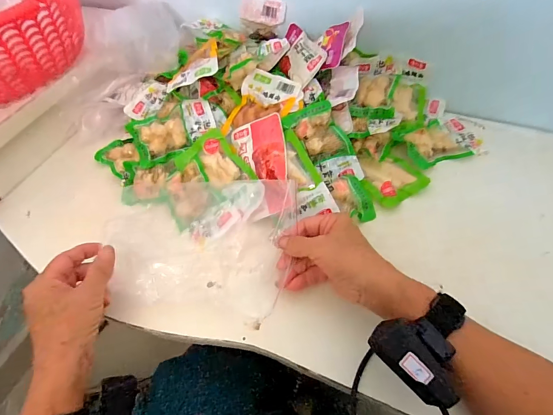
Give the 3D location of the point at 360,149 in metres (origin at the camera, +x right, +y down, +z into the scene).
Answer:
(0.120, -0.084, 0.470)

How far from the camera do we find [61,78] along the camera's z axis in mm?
476

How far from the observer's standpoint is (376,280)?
0.991 ft

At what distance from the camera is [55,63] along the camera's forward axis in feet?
1.491

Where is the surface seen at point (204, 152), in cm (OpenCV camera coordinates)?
(-10.2, -7.9, 45.5)

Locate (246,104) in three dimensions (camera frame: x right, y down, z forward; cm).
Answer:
(-4.3, -15.0, 46.5)

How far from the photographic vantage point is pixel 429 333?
0.274 metres

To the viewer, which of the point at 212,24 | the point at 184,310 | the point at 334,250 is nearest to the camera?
the point at 334,250

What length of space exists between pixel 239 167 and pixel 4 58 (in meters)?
0.326

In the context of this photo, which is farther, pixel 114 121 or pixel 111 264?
pixel 114 121

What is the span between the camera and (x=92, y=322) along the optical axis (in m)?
0.309

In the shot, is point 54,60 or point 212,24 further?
point 212,24

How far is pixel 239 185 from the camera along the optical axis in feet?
1.430

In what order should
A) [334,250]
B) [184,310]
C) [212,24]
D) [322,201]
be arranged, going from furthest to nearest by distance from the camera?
[212,24] → [322,201] → [184,310] → [334,250]

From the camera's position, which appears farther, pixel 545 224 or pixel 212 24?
pixel 212 24

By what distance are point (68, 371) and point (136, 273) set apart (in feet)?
0.375

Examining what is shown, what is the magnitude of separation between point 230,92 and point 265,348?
36.0 cm

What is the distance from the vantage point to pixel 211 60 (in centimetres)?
46.5

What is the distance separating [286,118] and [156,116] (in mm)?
209

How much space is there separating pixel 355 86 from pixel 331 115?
5.4 cm

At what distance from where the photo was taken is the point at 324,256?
33.2 cm

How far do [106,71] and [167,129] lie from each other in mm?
165

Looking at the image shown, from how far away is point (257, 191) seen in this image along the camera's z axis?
42.9 centimetres
